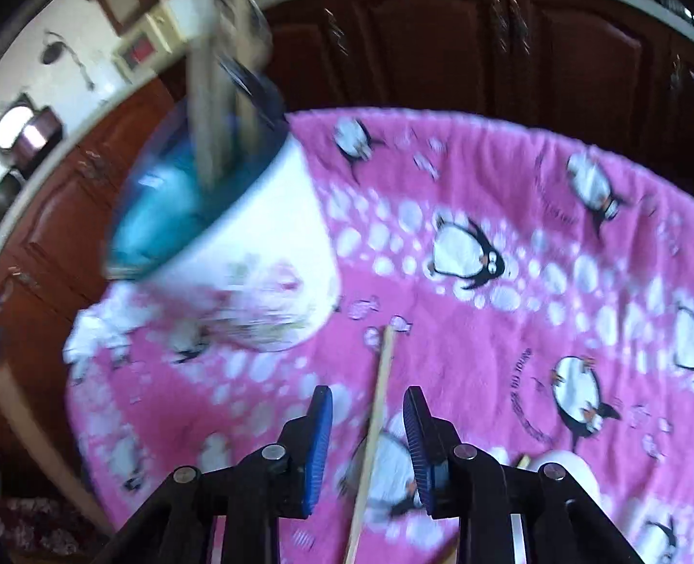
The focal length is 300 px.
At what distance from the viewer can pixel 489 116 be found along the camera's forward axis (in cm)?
62.9

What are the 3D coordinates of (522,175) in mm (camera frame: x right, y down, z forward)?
(117, -77, 169)

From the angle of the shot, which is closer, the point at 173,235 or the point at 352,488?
the point at 352,488

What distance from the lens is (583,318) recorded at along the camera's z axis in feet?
0.455

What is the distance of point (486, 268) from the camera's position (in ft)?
0.587

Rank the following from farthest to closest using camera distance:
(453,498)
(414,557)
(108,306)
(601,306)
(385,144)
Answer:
1. (108,306)
2. (385,144)
3. (601,306)
4. (414,557)
5. (453,498)

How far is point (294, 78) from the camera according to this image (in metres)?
0.743

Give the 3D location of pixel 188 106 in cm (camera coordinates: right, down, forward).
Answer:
(-9.7, -11.2, 14.3)

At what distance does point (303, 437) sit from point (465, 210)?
7.05 inches

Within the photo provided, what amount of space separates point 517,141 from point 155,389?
0.341 metres

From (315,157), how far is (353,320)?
0.525ft

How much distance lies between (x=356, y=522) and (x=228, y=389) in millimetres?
121

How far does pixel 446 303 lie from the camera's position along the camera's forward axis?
174mm

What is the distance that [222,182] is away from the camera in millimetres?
167

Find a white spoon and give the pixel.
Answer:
(567, 466)

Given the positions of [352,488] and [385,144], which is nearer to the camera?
[352,488]

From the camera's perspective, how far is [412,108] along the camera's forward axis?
713mm

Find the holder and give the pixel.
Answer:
(243,267)

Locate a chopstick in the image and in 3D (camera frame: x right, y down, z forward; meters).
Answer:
[374, 427], at (0.014, 0.077, 0.145)

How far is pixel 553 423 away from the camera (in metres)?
0.116
